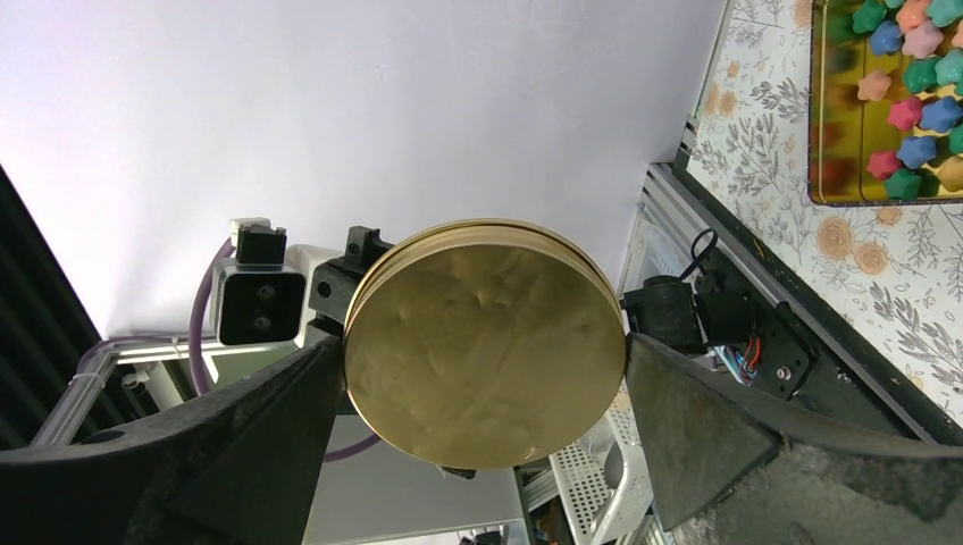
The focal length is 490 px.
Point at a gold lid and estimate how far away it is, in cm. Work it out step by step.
Pixel: (486, 337)
Endpoints: (345, 344), (624, 344)
Apparent size = 624 − 345 = 279 px
True size ≈ 7.9 cm
Distance = focal length × true size / apparent size = 490 × 7.9 / 279 = 13.9 cm
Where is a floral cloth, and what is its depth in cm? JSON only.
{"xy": [877, 256], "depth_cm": 40.3}
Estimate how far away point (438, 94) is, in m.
0.662
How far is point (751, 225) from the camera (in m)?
0.553
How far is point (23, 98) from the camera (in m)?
0.589
